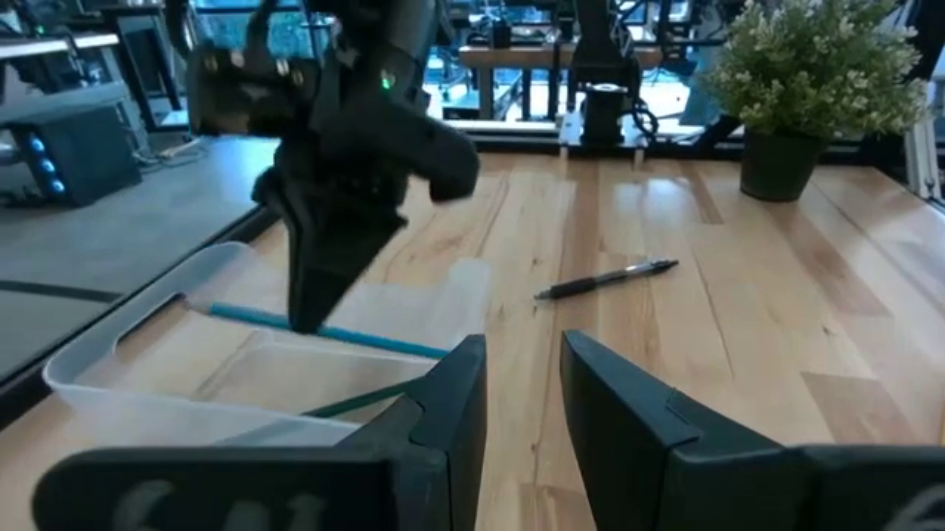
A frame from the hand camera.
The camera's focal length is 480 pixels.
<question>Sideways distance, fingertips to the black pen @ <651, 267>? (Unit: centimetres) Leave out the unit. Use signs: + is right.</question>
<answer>15</answer>
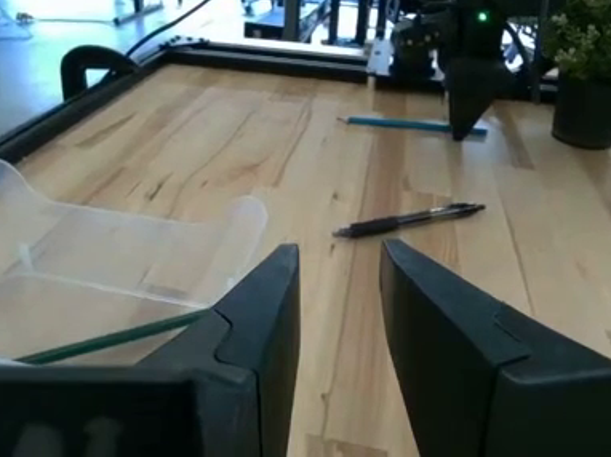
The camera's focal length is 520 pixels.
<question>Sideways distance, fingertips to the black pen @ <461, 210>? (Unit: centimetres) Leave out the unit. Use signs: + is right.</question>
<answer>13</answer>
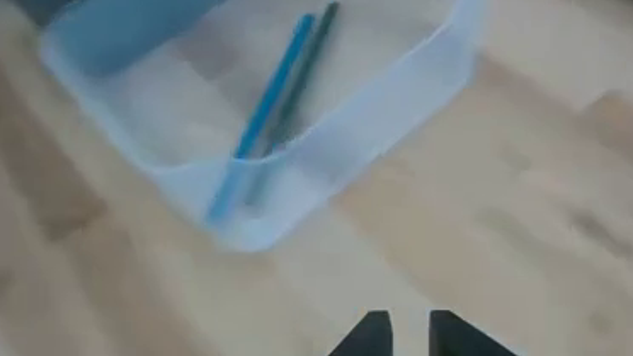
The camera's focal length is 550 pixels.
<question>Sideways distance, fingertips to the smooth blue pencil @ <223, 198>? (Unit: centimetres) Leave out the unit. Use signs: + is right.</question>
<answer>-7</answer>
